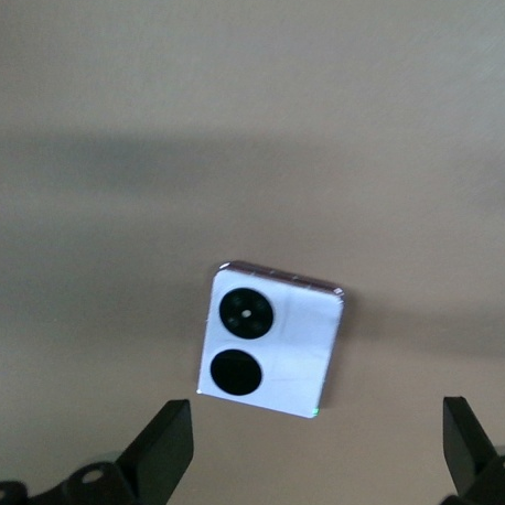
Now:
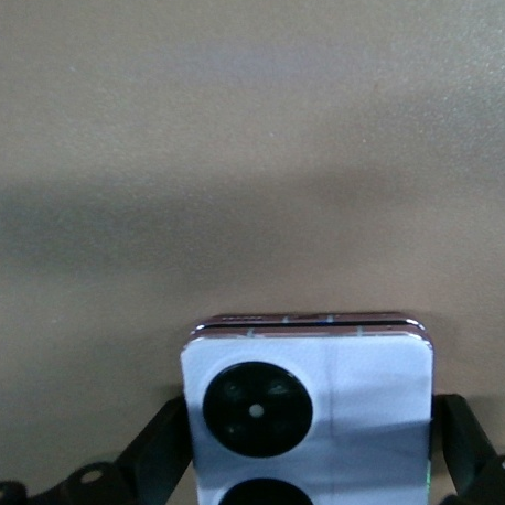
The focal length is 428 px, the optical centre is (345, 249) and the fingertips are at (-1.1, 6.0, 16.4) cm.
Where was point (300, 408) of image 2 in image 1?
[267, 318]
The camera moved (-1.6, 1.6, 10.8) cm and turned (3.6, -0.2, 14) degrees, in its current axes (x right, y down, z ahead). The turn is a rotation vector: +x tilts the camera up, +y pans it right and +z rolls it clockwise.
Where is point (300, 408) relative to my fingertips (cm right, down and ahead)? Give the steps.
In image 1: (267, 318)
Lens distortion: small
Without the rotation = (267, 318) rotated by (-3.6, 0.2, -14) degrees = (290, 363)
Shift in y = 363 − 408 = -45 px
Pixels from centre = 363 − 249 = 114 px
Depth = (focal length × move down − pixels from centre × move ahead) ÷ shift = (428 × 1.6 − 114 × 10.8) ÷ (-45) = (684.8 − 1231.2) ÷ (-45) = -546.4 ÷ (-45) = 12.1 cm
Right of the camera = (x − centre x) × depth ÷ focal length = (300 − 345) × 12.1 ÷ 428 = -1.3 cm
Down from the camera = (y − centre y) × depth ÷ focal length = (408 − 249) × 12.1 ÷ 428 = 4.5 cm
From the fingertips = (right, down, depth) − fingertips = (-1.3, 4.5, 12.1) − (-1.1, 6.0, 16.4) = (-0.2, -1.5, -4.3) cm
Between the fingers? no
